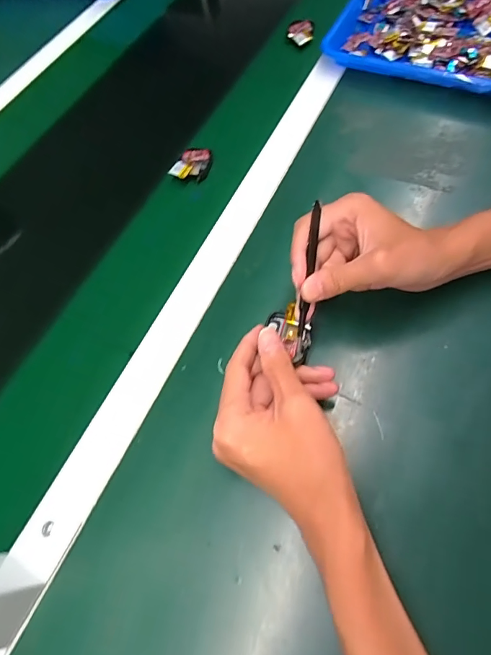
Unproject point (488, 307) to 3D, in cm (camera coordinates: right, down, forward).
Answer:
(21.3, -1.9, 36.1)

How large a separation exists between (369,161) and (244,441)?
1.085 ft

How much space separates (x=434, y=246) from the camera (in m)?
0.313

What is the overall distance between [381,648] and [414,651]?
2.4 centimetres

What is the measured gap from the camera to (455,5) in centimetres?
51.1

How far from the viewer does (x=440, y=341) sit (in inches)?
14.12

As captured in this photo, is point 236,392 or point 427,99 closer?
point 236,392

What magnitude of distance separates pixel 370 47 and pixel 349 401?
0.461 meters

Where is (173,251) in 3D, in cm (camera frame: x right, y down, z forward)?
(-8.1, -9.0, 47.7)

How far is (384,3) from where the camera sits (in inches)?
21.37

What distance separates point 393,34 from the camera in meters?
0.489

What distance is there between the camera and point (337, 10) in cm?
88.8

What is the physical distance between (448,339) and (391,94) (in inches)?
13.05

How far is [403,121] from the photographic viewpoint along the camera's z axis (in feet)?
1.535

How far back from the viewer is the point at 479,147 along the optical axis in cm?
42.6

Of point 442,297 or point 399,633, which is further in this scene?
point 442,297

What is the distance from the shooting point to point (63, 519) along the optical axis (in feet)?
1.155

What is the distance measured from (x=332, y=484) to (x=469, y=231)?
0.708 feet

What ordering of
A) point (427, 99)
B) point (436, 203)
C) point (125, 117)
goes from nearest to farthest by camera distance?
point (436, 203), point (427, 99), point (125, 117)

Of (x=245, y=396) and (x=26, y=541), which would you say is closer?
(x=245, y=396)

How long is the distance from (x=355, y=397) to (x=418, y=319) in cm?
9.1

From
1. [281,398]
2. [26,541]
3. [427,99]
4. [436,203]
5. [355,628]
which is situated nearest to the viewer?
[355,628]

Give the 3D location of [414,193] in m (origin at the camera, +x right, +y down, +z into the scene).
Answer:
(0.180, -0.142, 0.421)
